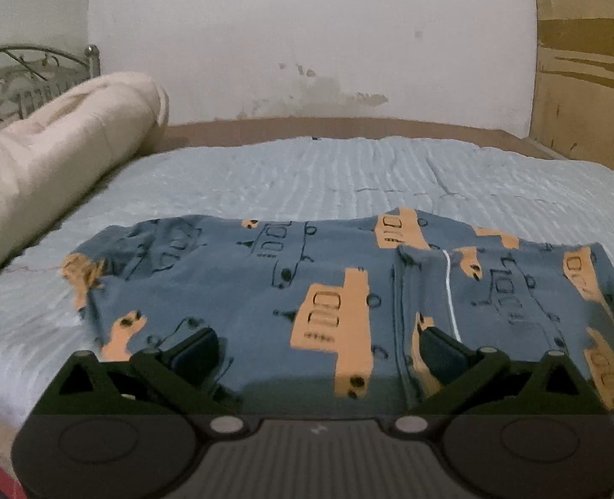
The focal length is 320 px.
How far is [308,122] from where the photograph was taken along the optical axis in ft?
3.772

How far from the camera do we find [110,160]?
20.16 inches

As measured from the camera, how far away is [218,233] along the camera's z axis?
0.243m

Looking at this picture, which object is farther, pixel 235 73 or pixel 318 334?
pixel 235 73

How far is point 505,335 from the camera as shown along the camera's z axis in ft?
0.472

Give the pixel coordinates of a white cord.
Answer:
[448, 290]

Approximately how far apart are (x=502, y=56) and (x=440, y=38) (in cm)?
31.0

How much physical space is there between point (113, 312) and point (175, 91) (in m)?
1.526

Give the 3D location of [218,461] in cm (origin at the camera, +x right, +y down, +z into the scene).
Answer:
(-1.7, 4.0, 4.8)

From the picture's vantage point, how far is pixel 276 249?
22.3 centimetres

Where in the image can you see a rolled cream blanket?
(54,159)

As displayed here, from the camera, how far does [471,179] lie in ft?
1.311

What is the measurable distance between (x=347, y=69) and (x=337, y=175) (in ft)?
3.426

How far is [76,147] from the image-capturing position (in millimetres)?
385

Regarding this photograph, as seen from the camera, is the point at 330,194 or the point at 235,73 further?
the point at 235,73

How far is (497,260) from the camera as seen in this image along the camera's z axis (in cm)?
21.2

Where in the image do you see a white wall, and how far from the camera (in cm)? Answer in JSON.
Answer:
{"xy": [317, 48], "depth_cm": 117.1}

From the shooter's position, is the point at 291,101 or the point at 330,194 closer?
the point at 330,194

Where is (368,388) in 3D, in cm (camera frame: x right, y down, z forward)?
(2.7, 6.1, 12.7)

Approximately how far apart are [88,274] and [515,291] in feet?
0.956

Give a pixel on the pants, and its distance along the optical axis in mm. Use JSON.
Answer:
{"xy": [317, 286], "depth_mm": 188}

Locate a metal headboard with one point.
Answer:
(29,70)

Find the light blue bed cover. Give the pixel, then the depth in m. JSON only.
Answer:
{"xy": [359, 176], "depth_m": 0.421}
